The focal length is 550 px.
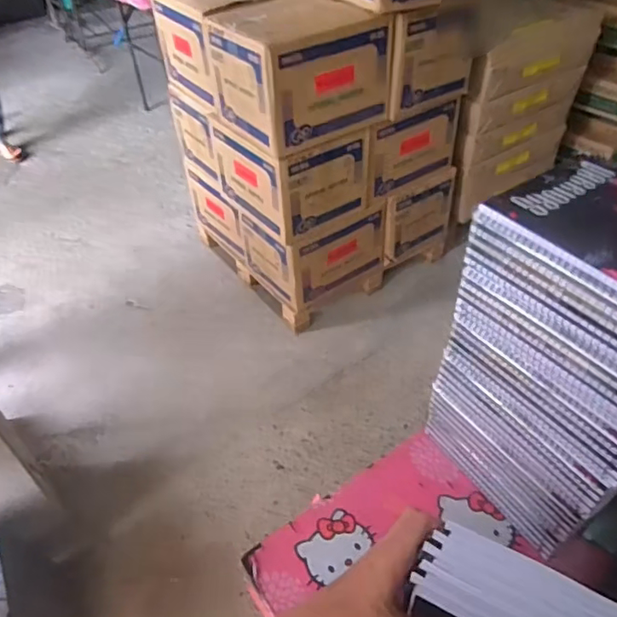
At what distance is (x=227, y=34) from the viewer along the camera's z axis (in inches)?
61.57

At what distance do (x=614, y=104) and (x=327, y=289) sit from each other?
1.604 meters

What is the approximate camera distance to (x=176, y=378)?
203.3 cm

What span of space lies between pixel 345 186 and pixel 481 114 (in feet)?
2.271

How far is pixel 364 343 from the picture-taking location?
6.698 ft

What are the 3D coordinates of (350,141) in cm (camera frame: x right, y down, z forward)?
(13.4, -52.6, 175.5)

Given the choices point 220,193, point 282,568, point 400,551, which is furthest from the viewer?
point 220,193

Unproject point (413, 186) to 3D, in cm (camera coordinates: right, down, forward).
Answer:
(39.5, -45.8, 207.5)

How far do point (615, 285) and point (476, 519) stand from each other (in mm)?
351

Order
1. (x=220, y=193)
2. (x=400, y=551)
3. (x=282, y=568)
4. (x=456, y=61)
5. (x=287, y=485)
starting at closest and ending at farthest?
(x=400, y=551) → (x=282, y=568) → (x=287, y=485) → (x=456, y=61) → (x=220, y=193)

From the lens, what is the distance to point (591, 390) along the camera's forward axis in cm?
43.8

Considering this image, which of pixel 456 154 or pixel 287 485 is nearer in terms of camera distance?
pixel 287 485

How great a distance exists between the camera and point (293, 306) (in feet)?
6.723

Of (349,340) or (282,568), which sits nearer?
(282,568)

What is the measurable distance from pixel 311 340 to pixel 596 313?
1.676 m

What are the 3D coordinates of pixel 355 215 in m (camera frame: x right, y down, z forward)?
(0.167, -0.329, 1.952)

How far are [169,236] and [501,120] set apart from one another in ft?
5.251

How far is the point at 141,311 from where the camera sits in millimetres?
2273

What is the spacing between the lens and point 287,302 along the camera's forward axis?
2060mm

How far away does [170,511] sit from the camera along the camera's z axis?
1.630m

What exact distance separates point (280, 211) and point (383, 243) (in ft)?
1.826

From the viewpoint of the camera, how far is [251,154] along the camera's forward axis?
1741 millimetres

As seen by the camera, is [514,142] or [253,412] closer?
[253,412]
